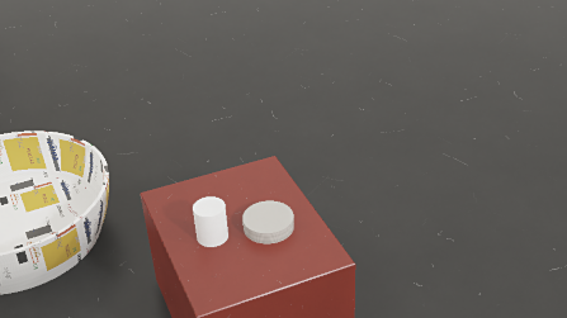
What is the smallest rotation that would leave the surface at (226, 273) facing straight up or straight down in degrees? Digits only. 0
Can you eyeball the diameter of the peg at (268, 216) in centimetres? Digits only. 2.9
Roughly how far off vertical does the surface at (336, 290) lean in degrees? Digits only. 0
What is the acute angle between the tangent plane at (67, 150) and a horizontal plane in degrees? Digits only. 79
